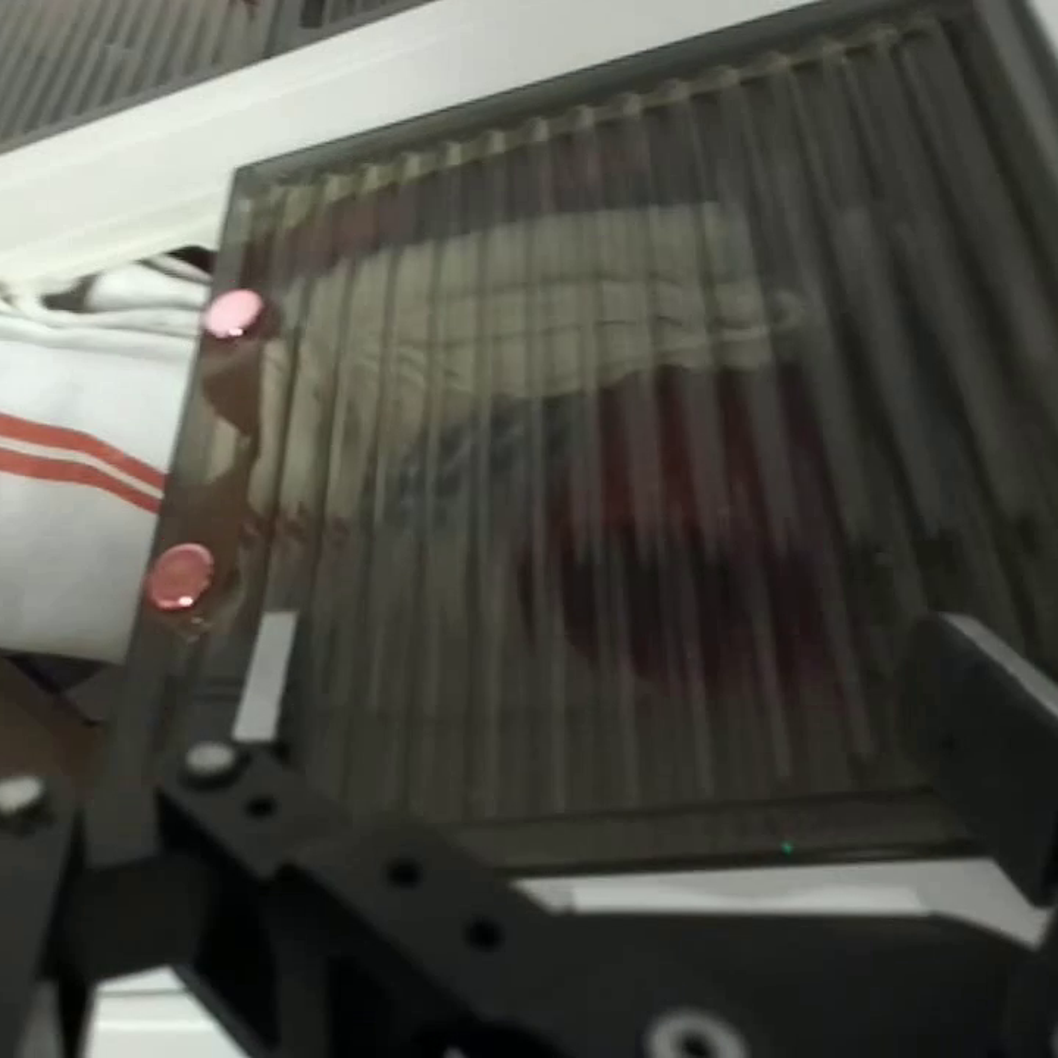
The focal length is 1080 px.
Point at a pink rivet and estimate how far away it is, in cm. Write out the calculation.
Location: (181, 575)
Edges: (158, 609), (201, 544)
Size in the image = √((201 − 158)² + (609 − 544)²) = 78 px
Real size ≈ 1.7 cm
Distance = focal length × real size ÷ size in the image = 1080 × 1.7 ÷ 78 = 23.5 cm
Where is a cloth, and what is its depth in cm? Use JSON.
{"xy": [24, 487], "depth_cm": 41.3}
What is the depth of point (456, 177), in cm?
28.8
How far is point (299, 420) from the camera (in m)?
0.258
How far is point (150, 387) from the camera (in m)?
0.383
